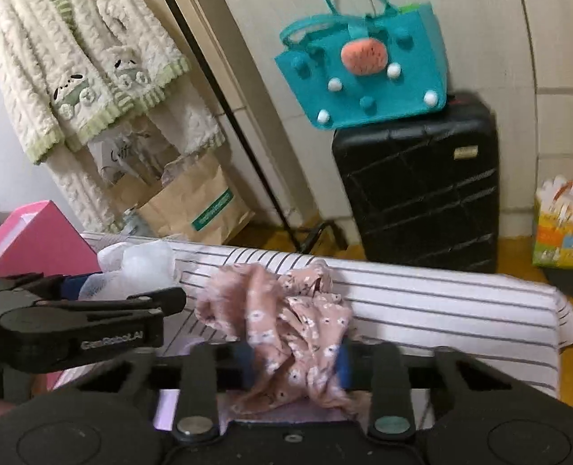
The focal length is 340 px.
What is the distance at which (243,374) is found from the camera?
0.322 ft

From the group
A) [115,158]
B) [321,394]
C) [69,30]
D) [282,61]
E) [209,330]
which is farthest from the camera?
[115,158]

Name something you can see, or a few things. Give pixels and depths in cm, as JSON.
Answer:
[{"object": "pink floral cloth", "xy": [284, 320], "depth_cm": 12.3}]

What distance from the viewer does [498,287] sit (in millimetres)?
142

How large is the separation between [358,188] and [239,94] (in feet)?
1.869

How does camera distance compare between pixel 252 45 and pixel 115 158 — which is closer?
pixel 252 45

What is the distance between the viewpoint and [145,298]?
0.178 metres

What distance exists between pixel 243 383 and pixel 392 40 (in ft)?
1.910

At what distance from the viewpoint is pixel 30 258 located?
8.05 inches

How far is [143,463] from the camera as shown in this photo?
0.044 meters

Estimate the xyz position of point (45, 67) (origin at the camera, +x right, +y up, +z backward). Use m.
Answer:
(-0.639, 0.450, -0.633)

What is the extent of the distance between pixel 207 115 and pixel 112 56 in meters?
0.399

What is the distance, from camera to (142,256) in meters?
0.223

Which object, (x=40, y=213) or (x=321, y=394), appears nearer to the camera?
(x=321, y=394)

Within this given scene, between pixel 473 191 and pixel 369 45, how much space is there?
34.2 centimetres

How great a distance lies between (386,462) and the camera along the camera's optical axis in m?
0.047

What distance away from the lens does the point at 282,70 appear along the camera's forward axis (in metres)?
0.603

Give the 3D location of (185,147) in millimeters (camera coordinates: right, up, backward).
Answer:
(-351, 297, -1101)
